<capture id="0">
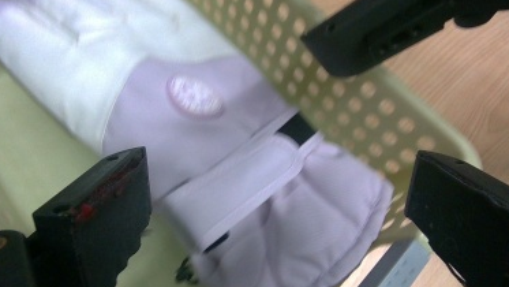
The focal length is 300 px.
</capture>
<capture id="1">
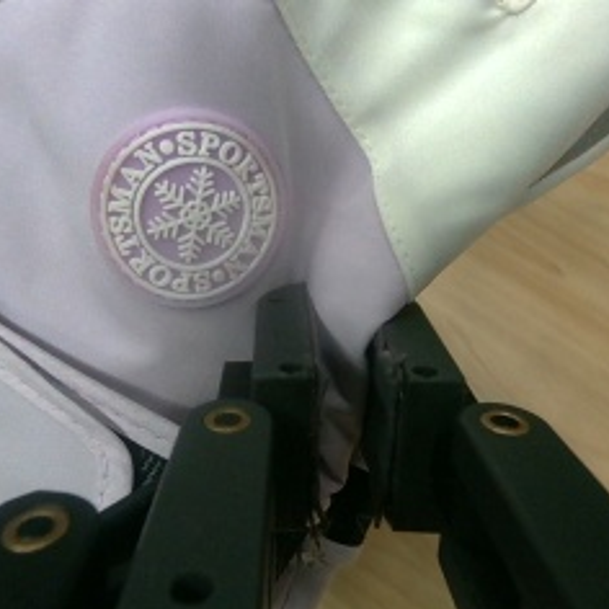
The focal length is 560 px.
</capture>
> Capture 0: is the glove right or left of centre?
left
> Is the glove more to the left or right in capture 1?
left
